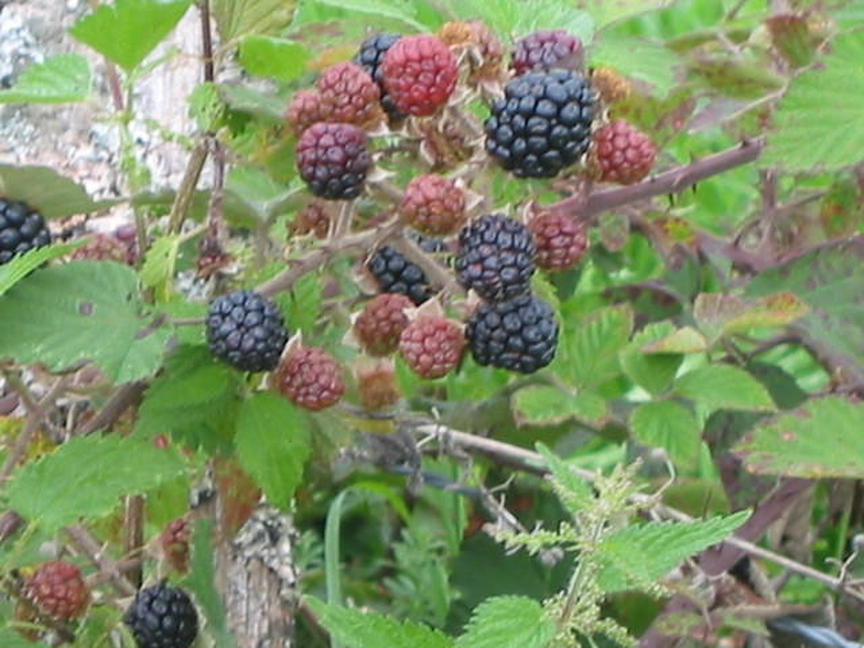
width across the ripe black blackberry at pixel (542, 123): 18 mm
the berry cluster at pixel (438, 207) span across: 80 mm
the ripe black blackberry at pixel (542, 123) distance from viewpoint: 375 mm
